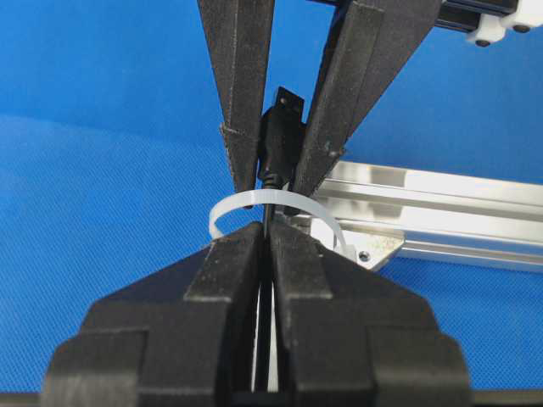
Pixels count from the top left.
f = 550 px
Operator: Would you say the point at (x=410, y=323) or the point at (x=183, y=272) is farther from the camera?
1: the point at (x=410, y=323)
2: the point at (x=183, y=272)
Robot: 2: the point at (x=183, y=272)
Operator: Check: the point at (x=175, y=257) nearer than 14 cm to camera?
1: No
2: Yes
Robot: 1: No
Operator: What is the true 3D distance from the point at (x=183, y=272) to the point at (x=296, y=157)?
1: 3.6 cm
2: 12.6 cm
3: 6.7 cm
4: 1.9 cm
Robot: 3: 6.7 cm
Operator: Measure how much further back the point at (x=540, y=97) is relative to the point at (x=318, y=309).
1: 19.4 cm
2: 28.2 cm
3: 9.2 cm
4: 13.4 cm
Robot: 1: 19.4 cm
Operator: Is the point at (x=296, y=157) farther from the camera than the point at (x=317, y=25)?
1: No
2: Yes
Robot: 1: No
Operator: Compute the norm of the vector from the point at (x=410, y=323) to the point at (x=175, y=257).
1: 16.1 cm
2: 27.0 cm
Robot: 1: 16.1 cm
